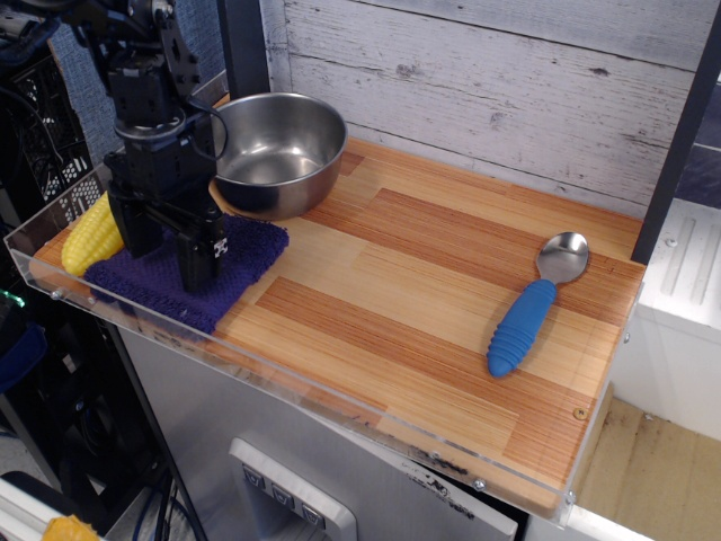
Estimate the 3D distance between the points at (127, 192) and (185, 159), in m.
0.060
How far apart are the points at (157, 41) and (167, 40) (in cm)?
0.5
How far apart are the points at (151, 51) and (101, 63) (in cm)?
2.8
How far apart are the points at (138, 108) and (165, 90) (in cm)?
1.8
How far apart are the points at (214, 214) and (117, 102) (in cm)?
8.1
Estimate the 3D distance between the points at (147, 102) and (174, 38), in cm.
3.8
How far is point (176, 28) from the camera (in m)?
0.365
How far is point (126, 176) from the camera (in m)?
0.428
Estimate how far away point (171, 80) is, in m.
0.371
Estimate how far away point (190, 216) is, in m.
0.428
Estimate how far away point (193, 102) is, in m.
0.414
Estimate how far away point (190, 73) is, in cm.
39.5
